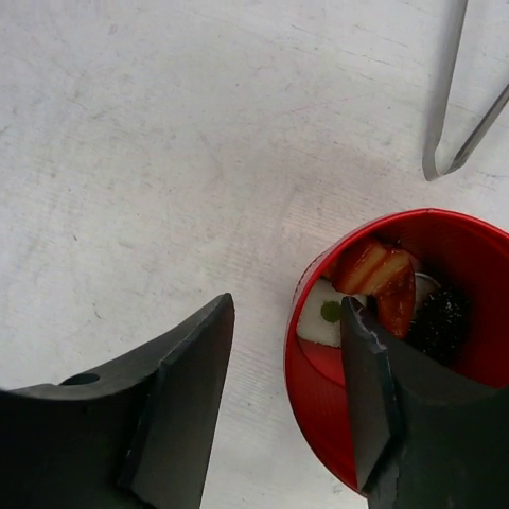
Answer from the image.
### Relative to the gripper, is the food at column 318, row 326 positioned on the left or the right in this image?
right

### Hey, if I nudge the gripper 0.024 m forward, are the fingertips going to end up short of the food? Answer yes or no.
yes

